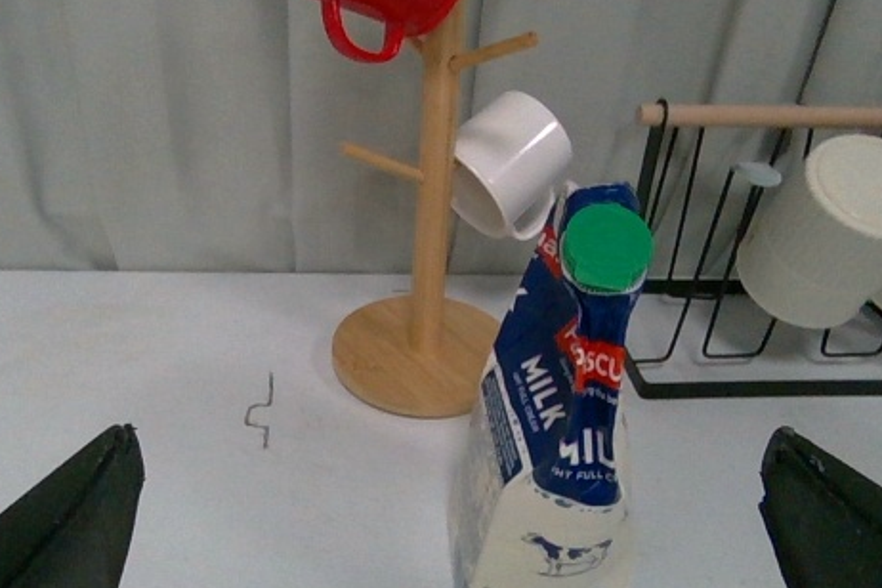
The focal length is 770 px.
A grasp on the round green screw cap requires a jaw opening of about 30 millimetres.
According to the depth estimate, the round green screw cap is 267 millimetres from the camera.
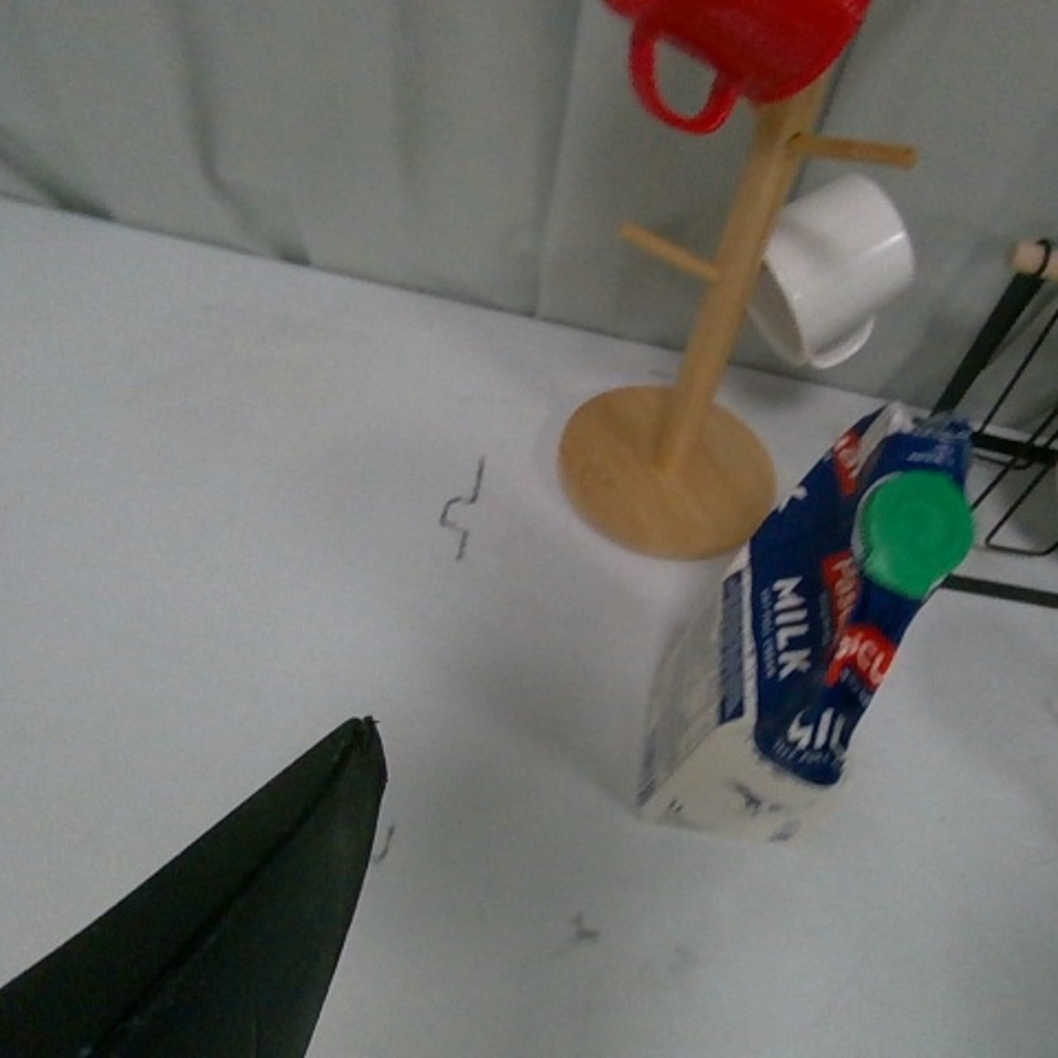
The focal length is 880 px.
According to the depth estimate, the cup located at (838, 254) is 401 millimetres from the camera.
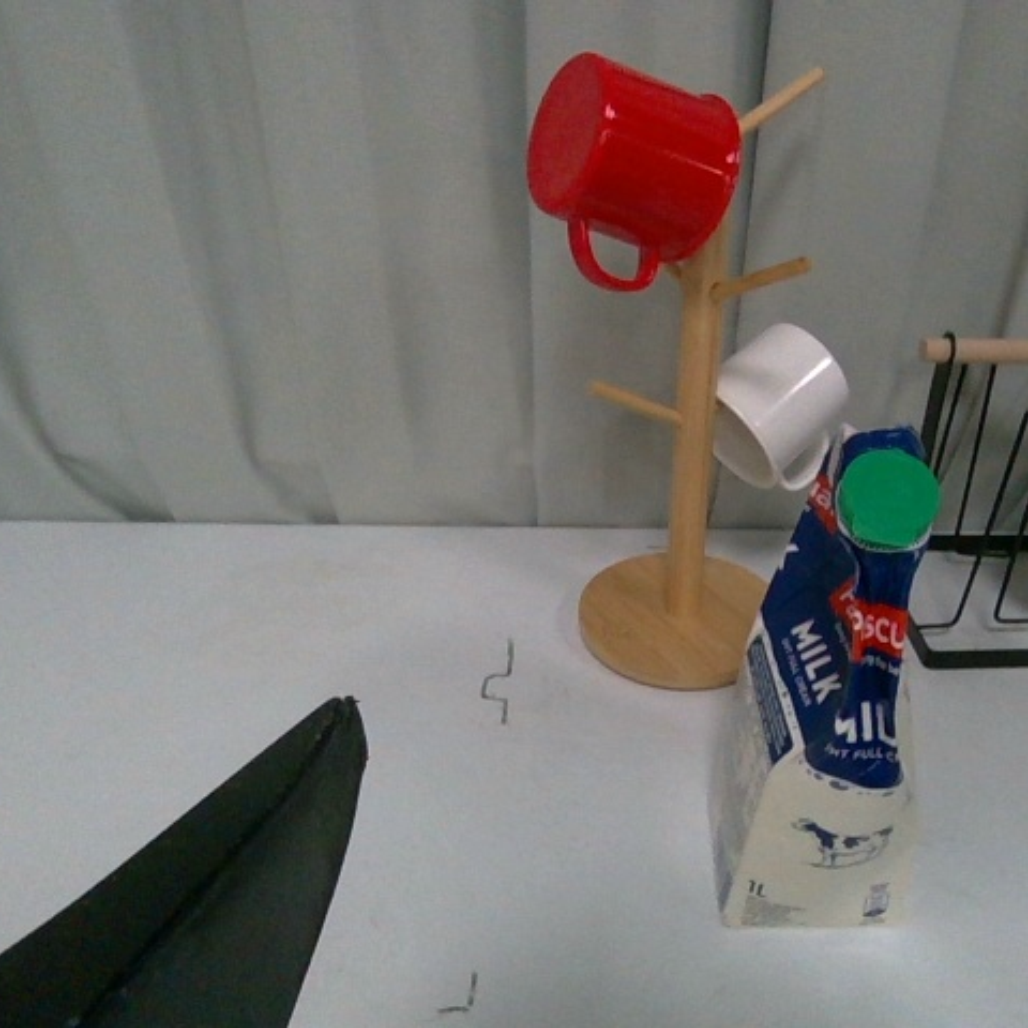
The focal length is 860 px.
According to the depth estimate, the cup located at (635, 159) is 347 millimetres from the camera.
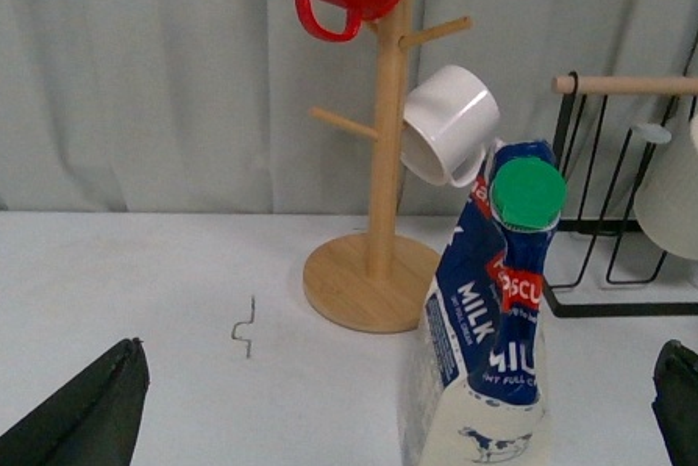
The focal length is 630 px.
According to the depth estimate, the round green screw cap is 267 millimetres from the camera.
